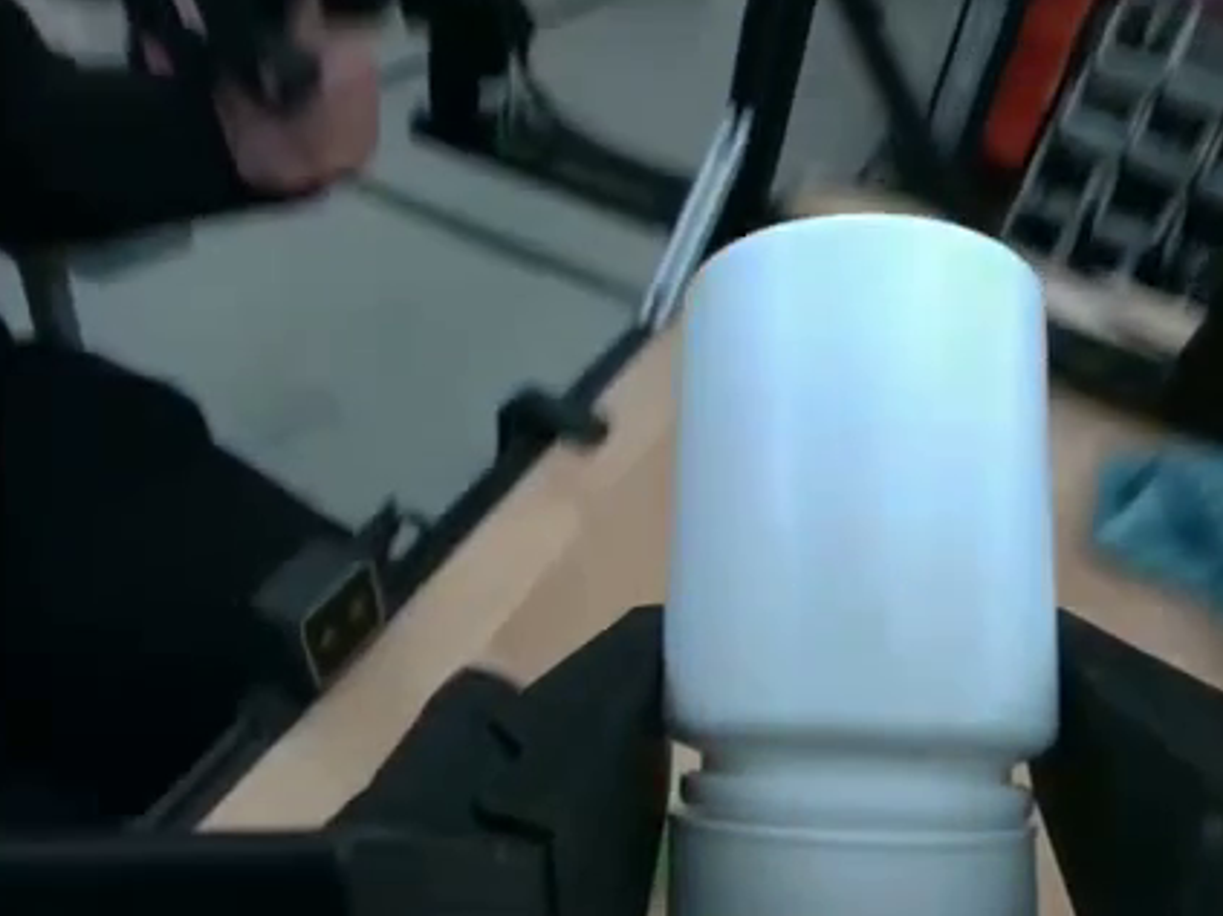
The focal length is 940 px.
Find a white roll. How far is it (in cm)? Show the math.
Pixel: (860, 481)
Opposite edges: (666, 606), (1053, 606)
Size in the image = 1053 - 666 = 387 px
Real size ≈ 3.8 cm
Depth = focal length · real size / size in the image = 940 · 3.8 / 387 = 9.2 cm
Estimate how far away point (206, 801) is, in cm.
34.9
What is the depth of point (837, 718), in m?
0.08
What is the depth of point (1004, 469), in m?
0.09
